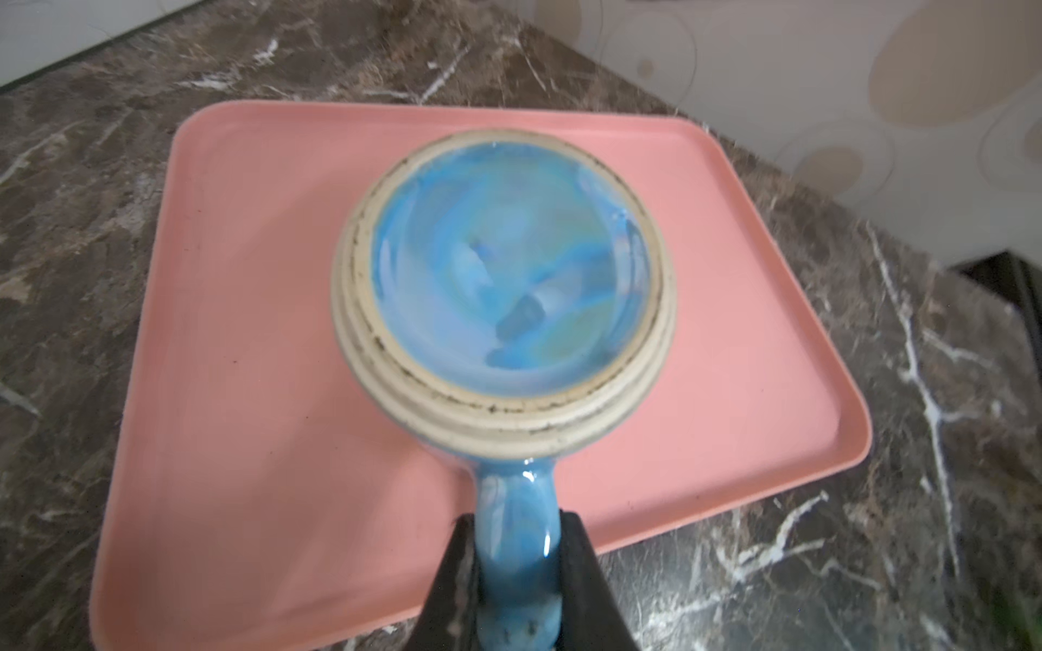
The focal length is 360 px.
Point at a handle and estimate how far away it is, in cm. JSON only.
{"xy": [515, 516], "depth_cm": 7.0}
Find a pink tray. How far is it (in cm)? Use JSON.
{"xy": [280, 514], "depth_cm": 15.2}
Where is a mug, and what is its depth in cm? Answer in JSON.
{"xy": [504, 286], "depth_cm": 8.7}
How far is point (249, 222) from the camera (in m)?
0.202
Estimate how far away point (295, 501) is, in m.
0.155
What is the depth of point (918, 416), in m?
0.253
